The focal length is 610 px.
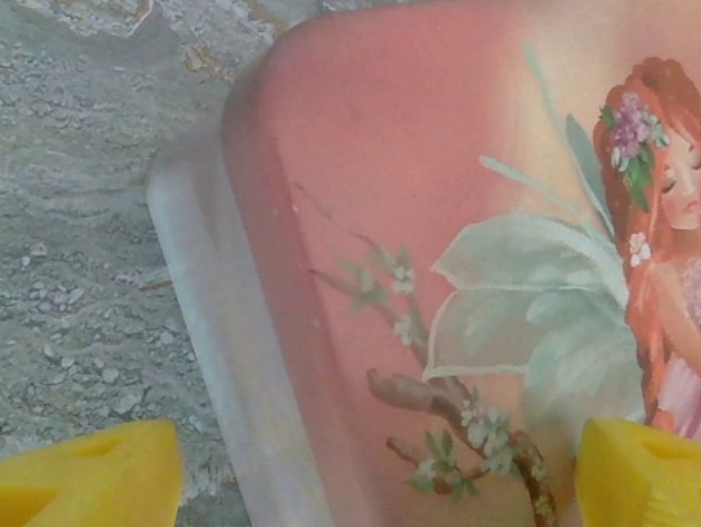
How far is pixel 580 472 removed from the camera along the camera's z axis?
0.303 feet

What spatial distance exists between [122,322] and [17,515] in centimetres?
7.0

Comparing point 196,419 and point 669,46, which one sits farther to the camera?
point 196,419

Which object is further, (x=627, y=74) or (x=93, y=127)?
(x=93, y=127)

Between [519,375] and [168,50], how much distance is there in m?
0.113

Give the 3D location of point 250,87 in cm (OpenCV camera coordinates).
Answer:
(-1.2, -2.1, 7.1)

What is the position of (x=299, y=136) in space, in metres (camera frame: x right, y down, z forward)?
(-0.006, -0.015, 0.070)

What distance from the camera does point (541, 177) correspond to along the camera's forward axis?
8.9 cm

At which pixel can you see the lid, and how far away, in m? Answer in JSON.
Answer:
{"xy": [515, 258], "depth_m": 0.086}

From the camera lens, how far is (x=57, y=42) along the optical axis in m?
0.134

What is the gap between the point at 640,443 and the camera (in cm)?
8.0

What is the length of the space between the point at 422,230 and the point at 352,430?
0.088 ft

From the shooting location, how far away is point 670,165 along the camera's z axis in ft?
0.342

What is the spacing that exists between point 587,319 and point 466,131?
36mm

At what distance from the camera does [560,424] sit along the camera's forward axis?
0.296ft

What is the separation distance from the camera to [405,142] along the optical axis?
3.05 inches

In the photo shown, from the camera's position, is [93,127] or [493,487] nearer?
[493,487]

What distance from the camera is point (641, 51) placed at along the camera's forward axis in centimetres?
9.9
